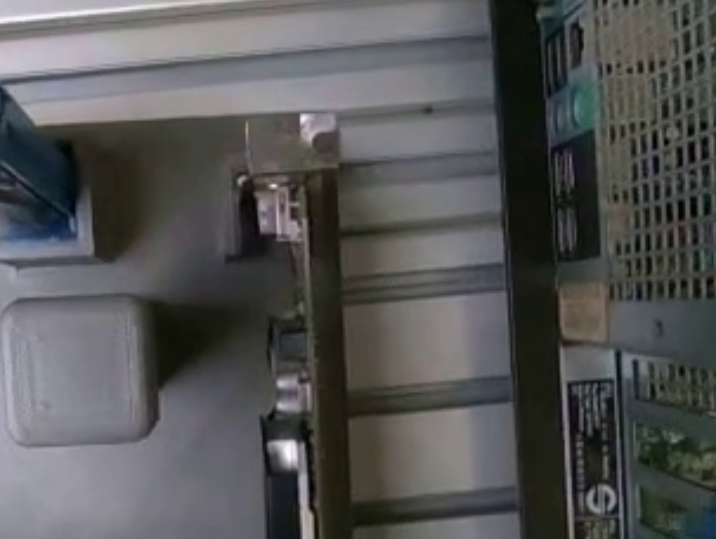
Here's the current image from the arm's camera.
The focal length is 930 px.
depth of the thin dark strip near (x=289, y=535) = 242 millimetres.
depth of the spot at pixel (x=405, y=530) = 327 millimetres.
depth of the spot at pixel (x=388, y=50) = 334 millimetres.
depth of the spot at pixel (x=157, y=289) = 315 millimetres.
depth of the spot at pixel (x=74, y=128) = 315 millimetres.
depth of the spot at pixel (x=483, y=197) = 335 millimetres.
